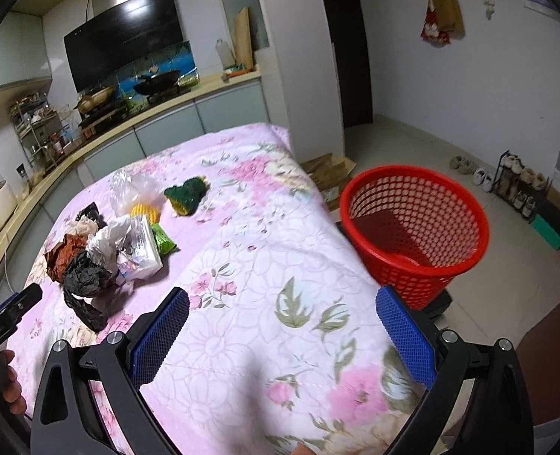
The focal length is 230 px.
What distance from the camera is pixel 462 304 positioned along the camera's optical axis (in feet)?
2.299

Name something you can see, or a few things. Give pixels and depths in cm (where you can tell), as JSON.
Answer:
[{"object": "red mesh basket", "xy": [416, 225]}, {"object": "shoe rack", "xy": [520, 184]}, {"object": "white pillar", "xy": [304, 71], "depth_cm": 90.8}]

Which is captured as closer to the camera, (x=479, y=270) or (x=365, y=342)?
(x=365, y=342)

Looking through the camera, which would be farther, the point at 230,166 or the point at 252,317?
the point at 230,166

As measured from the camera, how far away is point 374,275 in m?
0.244

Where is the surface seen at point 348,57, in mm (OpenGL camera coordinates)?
(646, 1615, -1698)

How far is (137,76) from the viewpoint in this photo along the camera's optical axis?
1158mm

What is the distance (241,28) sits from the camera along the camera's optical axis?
3.020 ft

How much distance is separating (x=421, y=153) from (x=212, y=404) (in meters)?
2.023

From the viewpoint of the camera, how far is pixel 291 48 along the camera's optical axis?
0.815 meters

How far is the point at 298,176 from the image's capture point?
32.6 centimetres

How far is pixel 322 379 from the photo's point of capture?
13.0cm

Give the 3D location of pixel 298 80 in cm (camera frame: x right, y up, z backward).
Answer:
(8.3, 68.8, -92.9)

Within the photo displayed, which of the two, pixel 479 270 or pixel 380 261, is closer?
pixel 380 261

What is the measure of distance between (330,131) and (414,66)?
4.119 feet

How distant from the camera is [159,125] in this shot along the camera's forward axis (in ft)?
3.366

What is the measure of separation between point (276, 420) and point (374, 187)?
0.323 metres

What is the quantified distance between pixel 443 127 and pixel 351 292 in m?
2.082
